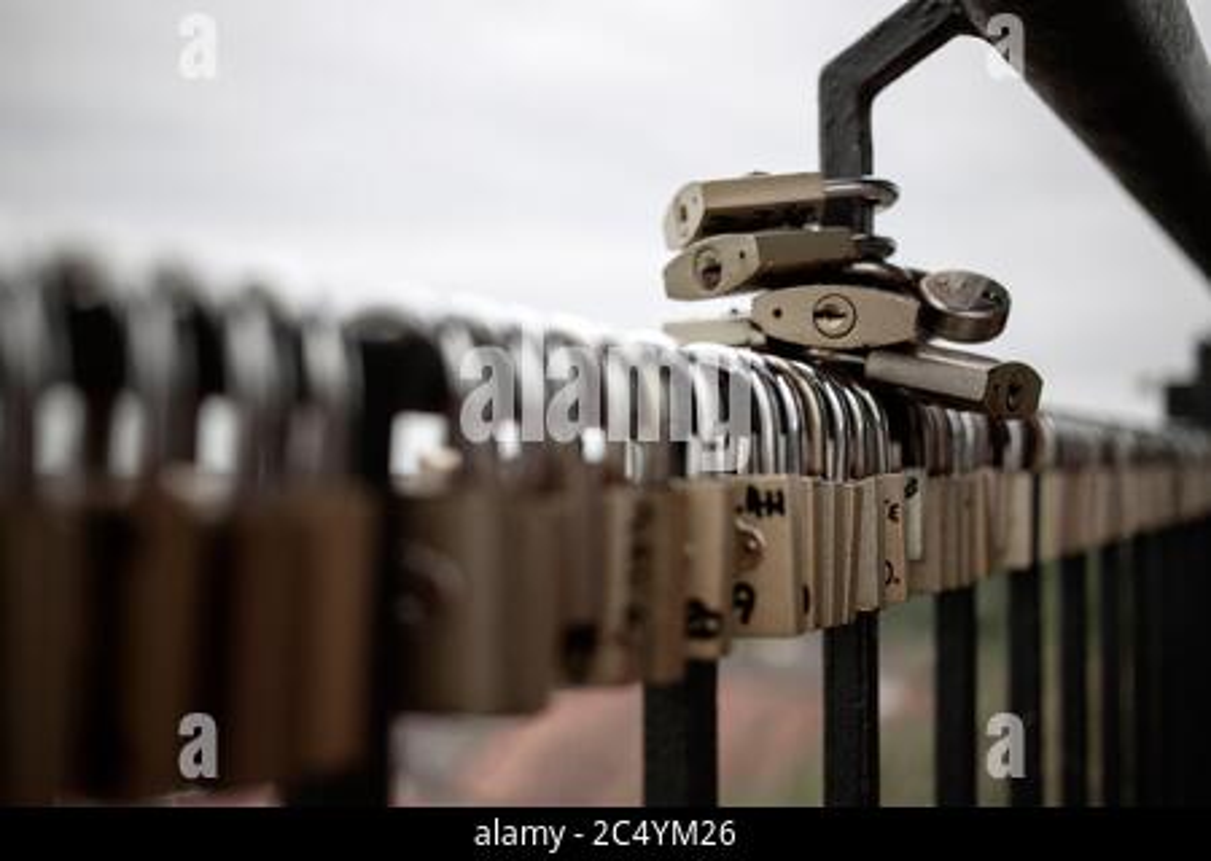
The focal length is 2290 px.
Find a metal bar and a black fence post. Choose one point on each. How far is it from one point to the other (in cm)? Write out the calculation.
Metal bar: pixel (1026, 665), depth ~ 91.1 cm
Black fence post: pixel (956, 698), depth ~ 82.2 cm
Offset in the image plane ~ 4.1 cm
Depth offset = 91.1 - 82.2 = 8.9 cm
Straight-line distance = sqrt(offset in the image plane**2 + depth offset**2) = sqrt(4.1**2 + 8.9**2) = 9.8 cm
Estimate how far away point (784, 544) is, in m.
0.57
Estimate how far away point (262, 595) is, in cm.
45.4
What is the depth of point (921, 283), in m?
0.69
